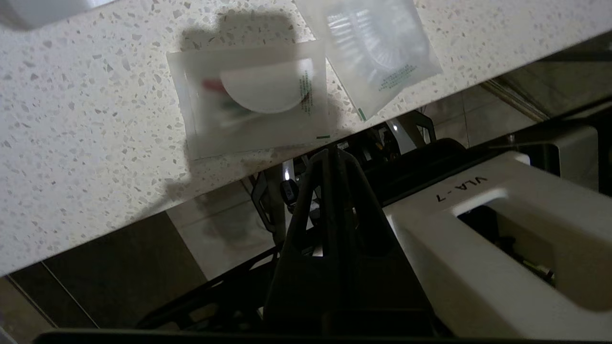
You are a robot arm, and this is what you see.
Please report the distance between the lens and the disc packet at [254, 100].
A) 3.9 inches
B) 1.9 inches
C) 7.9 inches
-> C
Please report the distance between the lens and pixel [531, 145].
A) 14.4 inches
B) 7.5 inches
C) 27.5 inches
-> A
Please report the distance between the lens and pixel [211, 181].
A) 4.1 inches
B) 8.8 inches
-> B
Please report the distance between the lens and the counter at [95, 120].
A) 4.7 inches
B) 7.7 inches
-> B
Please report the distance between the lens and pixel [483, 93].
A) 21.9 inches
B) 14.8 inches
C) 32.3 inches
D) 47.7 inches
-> D
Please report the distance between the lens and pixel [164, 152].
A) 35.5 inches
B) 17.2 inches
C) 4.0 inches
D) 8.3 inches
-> D
